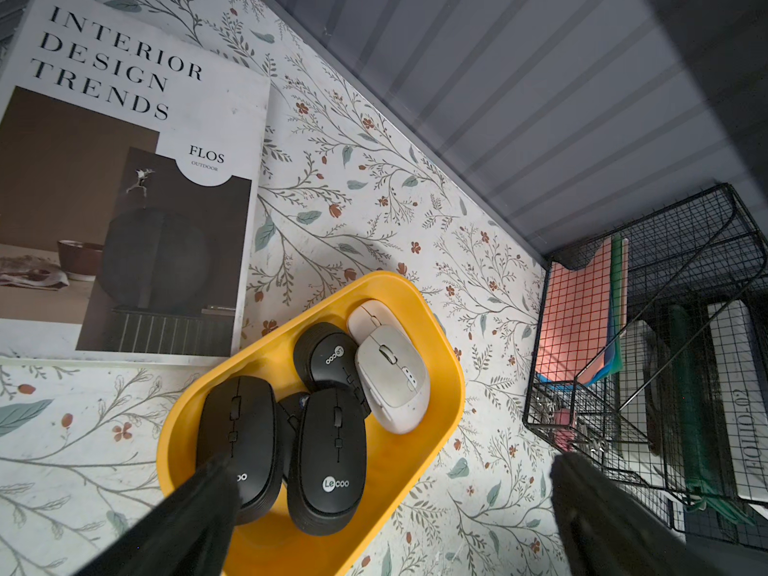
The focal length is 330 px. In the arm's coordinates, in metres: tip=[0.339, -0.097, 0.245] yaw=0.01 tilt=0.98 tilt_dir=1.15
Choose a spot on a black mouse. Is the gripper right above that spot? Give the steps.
Black mouse: at (325, 482)
Going straight down, the gripper lands at: (258, 443)
Offset right in the picture ~ 0.047 m
Offset up in the picture ~ -0.024 m
Picture right, in the arm's axes = (cos(yaw), sin(yaw)) = (cos(0.01), sin(0.01)) = (1.000, 0.010)
Picture up, in the arm's axes = (-sin(yaw), cos(yaw)) = (-0.010, 1.000)
Move = offset right * picture right + offset up * picture up = 0.047 * (1.000, 0.010) + (-0.024) * (-0.010, 1.000) = (0.047, -0.024) m
Goal = tip + move = (0.339, -0.097) + (0.047, -0.024) = (0.386, -0.121) m
Length of the move = sqrt(0.047**2 + (-0.024)**2) = 0.053 m
Lined up (within 0.02 m)? 0.053 >= 0.02, so no
